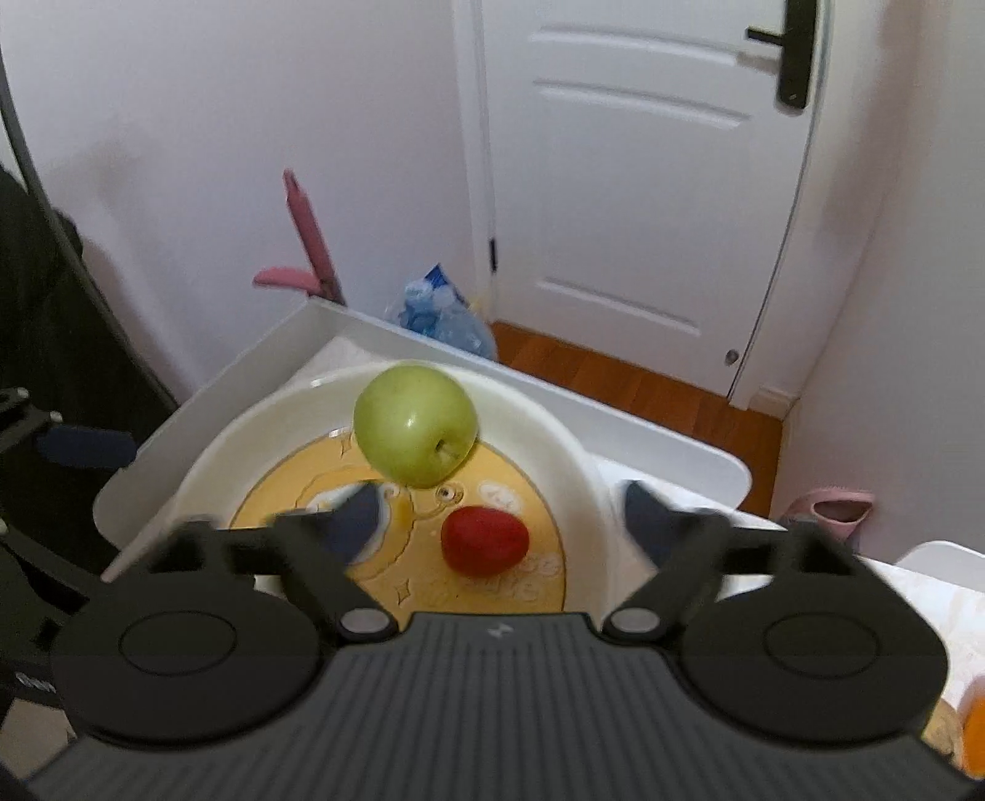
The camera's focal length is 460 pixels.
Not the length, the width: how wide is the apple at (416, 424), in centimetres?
Somewhere near 5.7 cm.

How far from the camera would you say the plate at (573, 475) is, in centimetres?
Looks like 19.3 cm.

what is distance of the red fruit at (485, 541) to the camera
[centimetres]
Roughly 17.6 cm from the viewpoint.

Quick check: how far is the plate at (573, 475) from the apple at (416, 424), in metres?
Around 0.070 m.

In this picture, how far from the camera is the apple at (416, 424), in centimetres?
19.1 cm from the camera.

